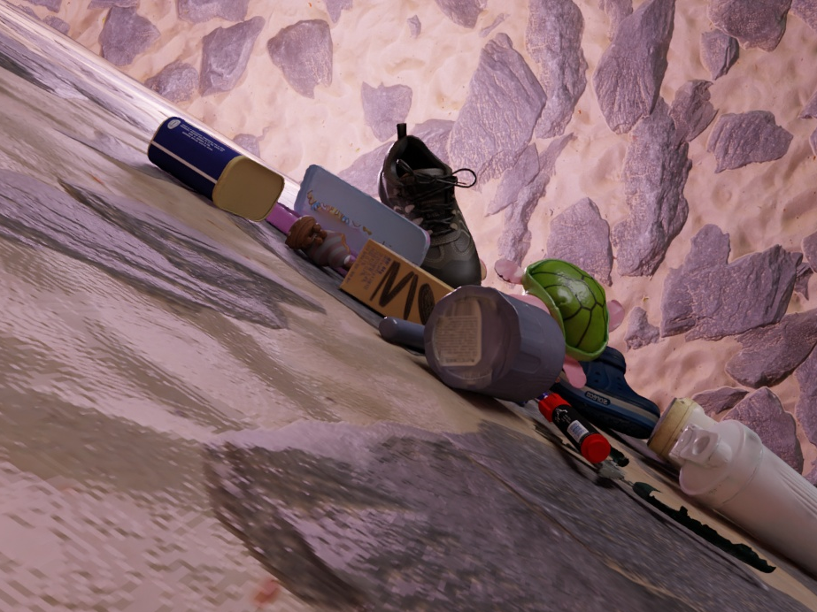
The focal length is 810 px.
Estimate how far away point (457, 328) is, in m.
0.734
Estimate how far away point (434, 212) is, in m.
0.913
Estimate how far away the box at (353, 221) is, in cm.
93.6
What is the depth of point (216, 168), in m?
0.793
